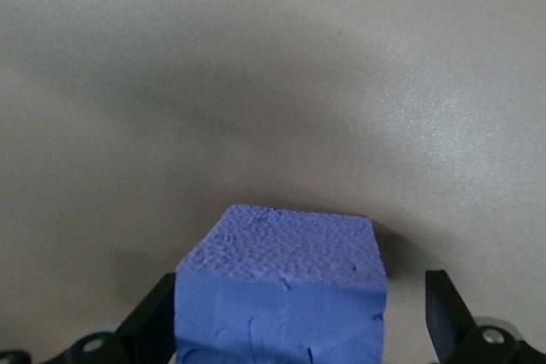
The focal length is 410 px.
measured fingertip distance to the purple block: 6.0 centimetres
